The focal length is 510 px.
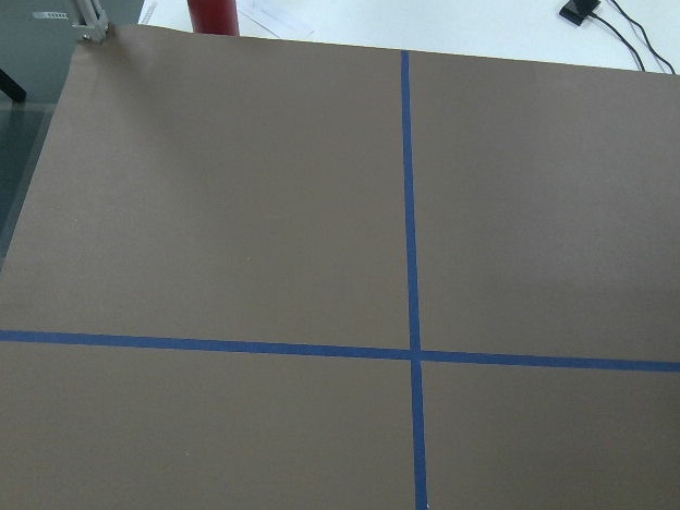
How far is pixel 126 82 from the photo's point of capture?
1.958ft

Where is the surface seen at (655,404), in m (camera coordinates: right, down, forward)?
(0.301, 0.143, 0.480)

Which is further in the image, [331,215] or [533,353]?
[331,215]

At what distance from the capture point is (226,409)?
448mm

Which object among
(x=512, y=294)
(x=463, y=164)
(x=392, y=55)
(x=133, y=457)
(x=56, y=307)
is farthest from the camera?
(x=392, y=55)

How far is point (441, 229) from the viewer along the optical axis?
0.55m

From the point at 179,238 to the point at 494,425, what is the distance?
355 mm

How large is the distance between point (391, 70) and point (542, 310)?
0.34 meters

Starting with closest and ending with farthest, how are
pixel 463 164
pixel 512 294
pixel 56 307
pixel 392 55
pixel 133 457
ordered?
pixel 133 457 → pixel 56 307 → pixel 512 294 → pixel 463 164 → pixel 392 55

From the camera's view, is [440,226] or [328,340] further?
[440,226]

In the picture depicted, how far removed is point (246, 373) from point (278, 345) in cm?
3.8

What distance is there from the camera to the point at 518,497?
0.43 m

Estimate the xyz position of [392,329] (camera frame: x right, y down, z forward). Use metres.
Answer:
(0.051, 0.073, 0.492)

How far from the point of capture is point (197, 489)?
1.374ft

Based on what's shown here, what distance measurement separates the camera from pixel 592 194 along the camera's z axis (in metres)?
0.58

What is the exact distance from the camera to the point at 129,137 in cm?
56.4

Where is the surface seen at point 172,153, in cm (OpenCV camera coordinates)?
(-18.5, -11.3, 56.0)

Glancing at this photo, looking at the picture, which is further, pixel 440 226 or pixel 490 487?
pixel 440 226

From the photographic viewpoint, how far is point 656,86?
0.66 m

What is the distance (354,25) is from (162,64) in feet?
1.13

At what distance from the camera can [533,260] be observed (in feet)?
1.76

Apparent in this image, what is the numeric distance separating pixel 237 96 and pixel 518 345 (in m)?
0.42

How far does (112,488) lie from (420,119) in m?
0.49
